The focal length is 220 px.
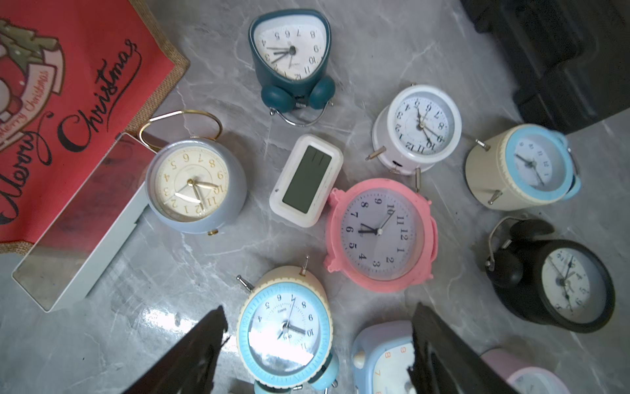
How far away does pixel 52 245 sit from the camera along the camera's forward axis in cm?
21.4

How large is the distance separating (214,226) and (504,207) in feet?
1.036

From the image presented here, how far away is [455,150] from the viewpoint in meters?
0.283

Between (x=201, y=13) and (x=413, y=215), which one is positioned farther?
(x=201, y=13)

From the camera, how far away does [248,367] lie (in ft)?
0.589

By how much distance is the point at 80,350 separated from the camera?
21.5 cm

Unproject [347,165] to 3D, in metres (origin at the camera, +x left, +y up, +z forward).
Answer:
(-0.042, 0.034, 0.269)

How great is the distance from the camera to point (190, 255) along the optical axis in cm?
23.8

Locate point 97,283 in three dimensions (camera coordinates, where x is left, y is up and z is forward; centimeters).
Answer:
(22.3, -8.3, 22.7)

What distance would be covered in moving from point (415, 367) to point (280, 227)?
18.1 cm

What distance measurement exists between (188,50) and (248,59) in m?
0.075

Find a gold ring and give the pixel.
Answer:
(185, 111)

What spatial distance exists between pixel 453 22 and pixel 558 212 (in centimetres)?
27.8

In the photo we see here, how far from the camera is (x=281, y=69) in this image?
9.28 inches

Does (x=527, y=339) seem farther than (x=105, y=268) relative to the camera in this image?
Yes

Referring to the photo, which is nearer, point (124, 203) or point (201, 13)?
point (124, 203)

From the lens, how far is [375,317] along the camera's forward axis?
0.243 m

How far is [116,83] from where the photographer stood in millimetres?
225
